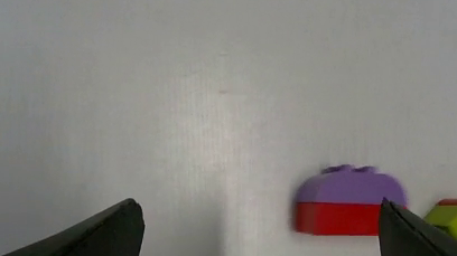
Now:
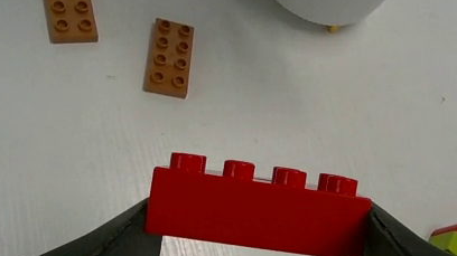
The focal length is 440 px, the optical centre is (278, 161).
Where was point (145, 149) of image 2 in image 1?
[93, 10]
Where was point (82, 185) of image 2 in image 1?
[2, 35]
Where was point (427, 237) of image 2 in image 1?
[432, 206]
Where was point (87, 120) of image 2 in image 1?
out of view
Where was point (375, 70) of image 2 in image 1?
out of view
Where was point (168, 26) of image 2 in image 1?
out of view
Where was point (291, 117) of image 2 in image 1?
[297, 15]
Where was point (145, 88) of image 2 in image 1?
out of view
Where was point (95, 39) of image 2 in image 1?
out of view
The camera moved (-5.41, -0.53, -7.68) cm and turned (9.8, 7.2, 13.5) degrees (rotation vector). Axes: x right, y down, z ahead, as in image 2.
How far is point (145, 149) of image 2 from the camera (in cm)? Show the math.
In image 1: (93, 10)
Lens distortion: small
With the camera's turn undone = (93, 10) rotated by (-9.8, -7.2, -13.5) degrees = (9, 137)
Shift in x = 9 - 145 = -136 px
Pixels from centre = 9 - 278 = -269 px
Depth = (focal length × move right - pixels from centre × move ahead) / shift = (440 × (-5.41) - (-269) × (-7.68)) / (-136) = (-2380.4 - 2065.92) / (-136) = -4446.32 / (-136) = 32.7 cm
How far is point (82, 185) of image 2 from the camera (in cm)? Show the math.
In image 1: (2, 35)
Lens distortion: small
With the camera's turn undone = (2, 35) rotated by (-9.8, -7.2, -13.5) degrees = (-89, 183)
Shift in x = -89 - 82 = -171 px
Pixels from centre = -89 - 278 = -367 px
Depth = (focal length × move right - pixels from centre × move ahead) / shift = (440 × (-5.41) - (-367) × (-7.68)) / (-171) = (-2380.4 - 2818.56) / (-171) = -5198.96 / (-171) = 30.4 cm
